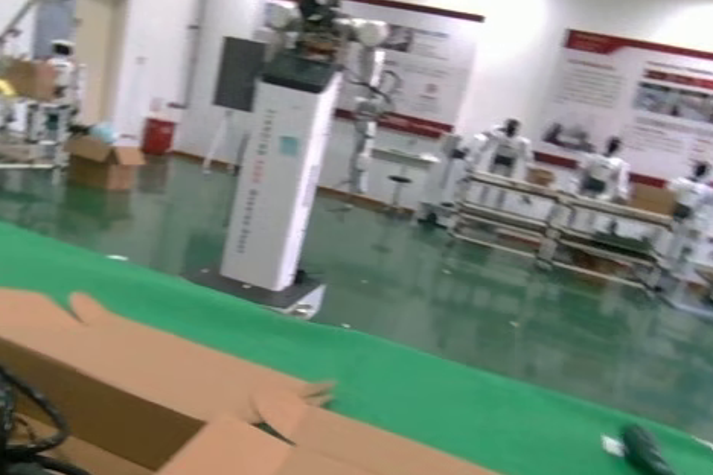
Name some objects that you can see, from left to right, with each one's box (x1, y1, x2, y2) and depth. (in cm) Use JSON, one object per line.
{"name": "brown cardboard box", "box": [5, 59, 58, 102], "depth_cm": 468.0}
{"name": "white humanoid robot", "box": [47, 40, 85, 111], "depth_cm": 528.9}
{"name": "brown cardboard box", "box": [66, 135, 146, 190], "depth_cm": 525.7}
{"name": "red bin", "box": [142, 119, 177, 155], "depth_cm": 696.3}
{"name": "black display board", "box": [213, 38, 267, 113], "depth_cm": 634.7}
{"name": "white humanoid robot", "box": [468, 119, 533, 209], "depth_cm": 603.8}
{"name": "brown cardboard box", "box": [527, 167, 556, 187], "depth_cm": 602.4}
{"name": "white humanoid robot", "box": [576, 137, 631, 233], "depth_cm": 591.4}
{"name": "brown cardboard box", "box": [629, 183, 676, 216], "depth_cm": 586.2}

